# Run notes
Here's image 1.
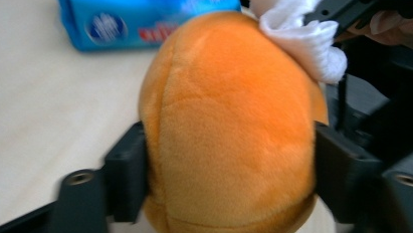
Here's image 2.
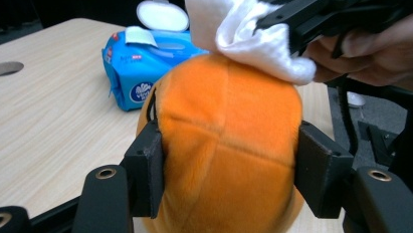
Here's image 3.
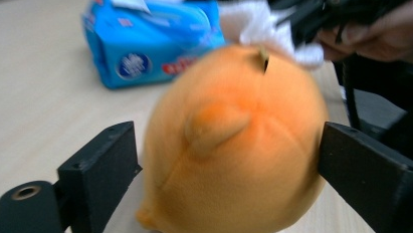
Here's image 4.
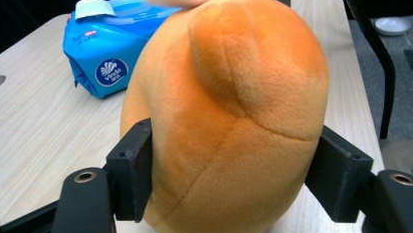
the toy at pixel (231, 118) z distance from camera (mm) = 65
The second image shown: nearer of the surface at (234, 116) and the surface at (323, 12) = surface at (234, 116)
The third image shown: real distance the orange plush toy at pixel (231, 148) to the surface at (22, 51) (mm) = 341
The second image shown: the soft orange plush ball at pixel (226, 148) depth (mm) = 79
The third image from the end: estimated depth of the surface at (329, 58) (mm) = 164
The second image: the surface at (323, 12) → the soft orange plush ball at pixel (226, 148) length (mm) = 83
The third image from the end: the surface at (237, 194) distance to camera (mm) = 81
